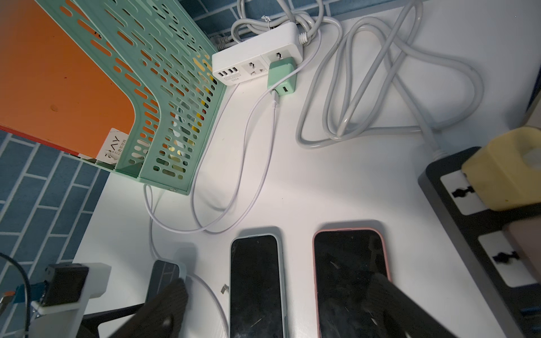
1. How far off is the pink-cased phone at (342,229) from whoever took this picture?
21.0 centimetres
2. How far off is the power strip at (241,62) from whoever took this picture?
31.6 centimetres
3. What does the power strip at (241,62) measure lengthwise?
15.3 centimetres
